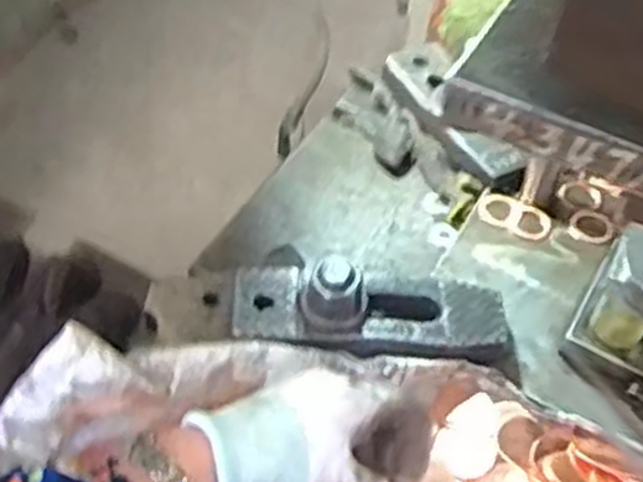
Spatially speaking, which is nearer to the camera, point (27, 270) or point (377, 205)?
point (27, 270)

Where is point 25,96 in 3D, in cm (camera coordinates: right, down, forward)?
(-71.1, -34.8, 218.5)

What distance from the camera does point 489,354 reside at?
59.1 centimetres

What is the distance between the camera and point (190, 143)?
2106 mm

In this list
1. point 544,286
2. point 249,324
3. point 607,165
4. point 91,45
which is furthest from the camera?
point 91,45

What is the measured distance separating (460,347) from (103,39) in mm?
1942

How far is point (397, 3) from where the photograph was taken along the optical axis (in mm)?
1266

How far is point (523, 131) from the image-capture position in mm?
456

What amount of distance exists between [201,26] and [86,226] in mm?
687

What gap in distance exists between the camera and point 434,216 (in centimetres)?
73.3

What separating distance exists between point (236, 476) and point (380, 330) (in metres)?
0.16

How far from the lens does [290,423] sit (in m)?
0.48

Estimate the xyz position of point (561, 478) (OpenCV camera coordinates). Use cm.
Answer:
(13.7, 13.6, 55.2)

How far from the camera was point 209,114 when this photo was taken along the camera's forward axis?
2110 mm

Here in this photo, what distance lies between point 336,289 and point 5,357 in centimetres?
20.9

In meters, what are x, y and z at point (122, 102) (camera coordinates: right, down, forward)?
(-0.468, -0.326, 2.152)

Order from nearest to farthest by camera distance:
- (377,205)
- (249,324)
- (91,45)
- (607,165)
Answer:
(607,165), (249,324), (377,205), (91,45)

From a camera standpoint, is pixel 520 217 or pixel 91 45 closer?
pixel 520 217

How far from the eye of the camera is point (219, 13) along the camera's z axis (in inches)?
95.67

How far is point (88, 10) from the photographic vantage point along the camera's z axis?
2.41 metres

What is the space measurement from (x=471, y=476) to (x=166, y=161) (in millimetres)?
1634

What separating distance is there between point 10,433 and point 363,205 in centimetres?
32.5

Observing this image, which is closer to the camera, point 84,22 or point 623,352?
point 623,352
